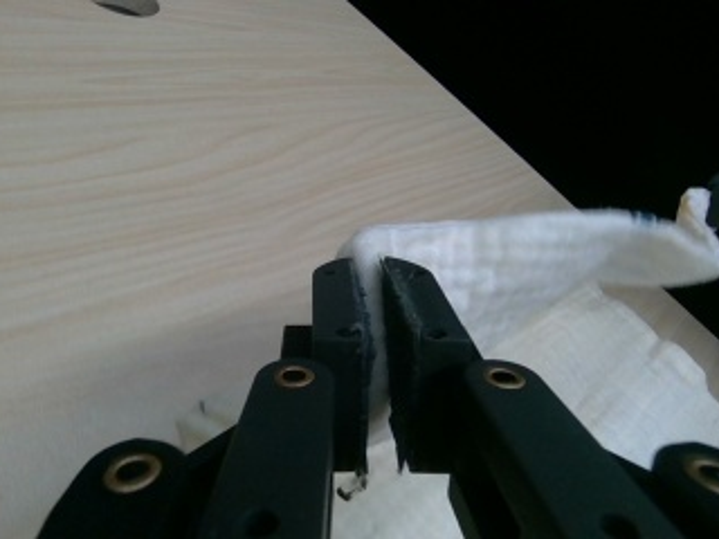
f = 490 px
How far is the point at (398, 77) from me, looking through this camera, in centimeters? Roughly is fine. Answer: About 42 cm
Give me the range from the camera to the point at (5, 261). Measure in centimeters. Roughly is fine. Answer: About 17 cm
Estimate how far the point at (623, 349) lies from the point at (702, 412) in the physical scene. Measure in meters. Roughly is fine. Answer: About 0.05 m
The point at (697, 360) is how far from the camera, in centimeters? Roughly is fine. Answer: About 33 cm
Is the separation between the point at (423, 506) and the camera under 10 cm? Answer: No
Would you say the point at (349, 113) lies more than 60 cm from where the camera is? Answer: No
